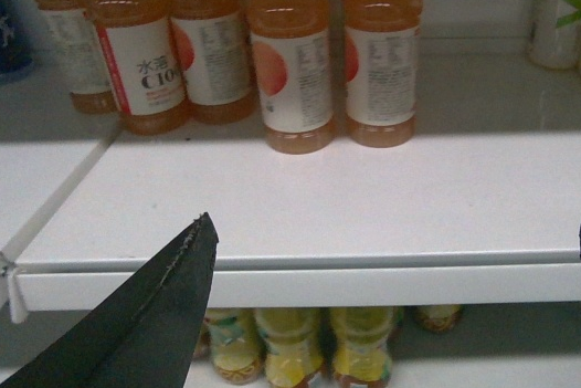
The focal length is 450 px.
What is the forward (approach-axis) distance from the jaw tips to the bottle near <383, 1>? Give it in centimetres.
26.9 centimeters

